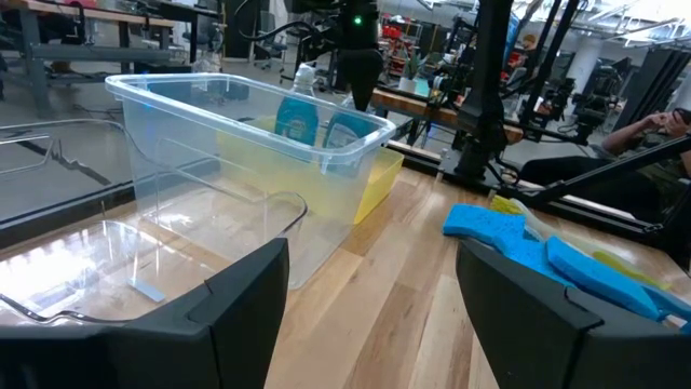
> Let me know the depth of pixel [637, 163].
0.613 m.
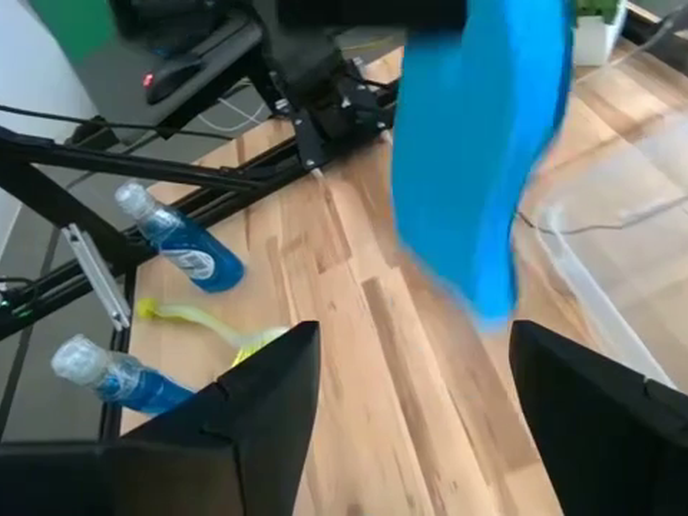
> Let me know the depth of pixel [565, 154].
0.481 m.
